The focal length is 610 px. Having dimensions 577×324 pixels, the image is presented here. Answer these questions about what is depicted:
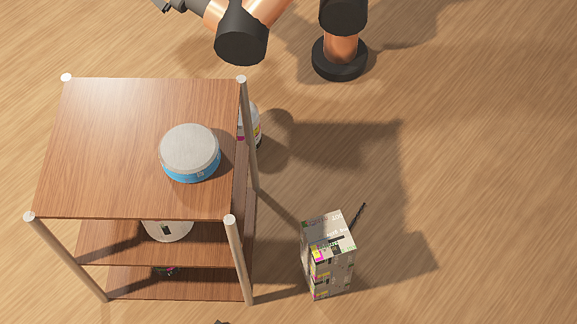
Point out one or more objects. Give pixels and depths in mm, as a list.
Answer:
- can (189, 152): 842 mm
- box (326, 254): 976 mm

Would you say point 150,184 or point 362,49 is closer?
point 150,184

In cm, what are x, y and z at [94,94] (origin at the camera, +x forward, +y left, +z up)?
(94.0, 30.0, 10.5)

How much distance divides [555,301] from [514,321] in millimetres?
92

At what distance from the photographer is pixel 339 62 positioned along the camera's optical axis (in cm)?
138.3

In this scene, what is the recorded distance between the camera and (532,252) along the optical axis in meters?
1.189

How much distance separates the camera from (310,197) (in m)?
1.258

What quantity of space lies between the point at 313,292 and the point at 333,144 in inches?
13.94

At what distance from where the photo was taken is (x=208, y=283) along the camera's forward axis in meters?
1.162

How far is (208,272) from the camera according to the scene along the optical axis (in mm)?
1173

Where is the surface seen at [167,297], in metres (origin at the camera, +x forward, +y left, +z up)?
(1.149, 0.228, -0.257)

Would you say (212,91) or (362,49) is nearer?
(212,91)

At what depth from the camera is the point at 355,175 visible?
4.210ft

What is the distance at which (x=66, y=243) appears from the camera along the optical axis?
1.217m

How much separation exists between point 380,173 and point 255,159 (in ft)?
0.944

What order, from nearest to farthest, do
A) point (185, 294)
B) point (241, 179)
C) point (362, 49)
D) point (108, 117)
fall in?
point (108, 117), point (241, 179), point (185, 294), point (362, 49)

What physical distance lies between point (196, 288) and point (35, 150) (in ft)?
1.618

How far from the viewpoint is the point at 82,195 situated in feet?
2.792
